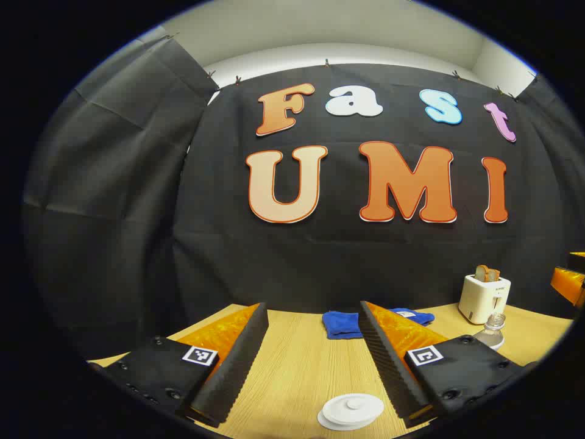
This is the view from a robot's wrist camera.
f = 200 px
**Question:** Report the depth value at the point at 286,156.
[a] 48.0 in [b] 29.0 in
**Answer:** b

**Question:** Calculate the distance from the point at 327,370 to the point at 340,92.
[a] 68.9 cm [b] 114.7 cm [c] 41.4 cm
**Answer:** b

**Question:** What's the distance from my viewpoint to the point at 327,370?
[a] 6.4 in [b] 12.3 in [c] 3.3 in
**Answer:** b

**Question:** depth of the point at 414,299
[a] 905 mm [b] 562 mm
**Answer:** b

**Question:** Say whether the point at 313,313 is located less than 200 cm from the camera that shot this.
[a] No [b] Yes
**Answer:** b

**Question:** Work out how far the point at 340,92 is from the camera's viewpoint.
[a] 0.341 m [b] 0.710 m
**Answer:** b

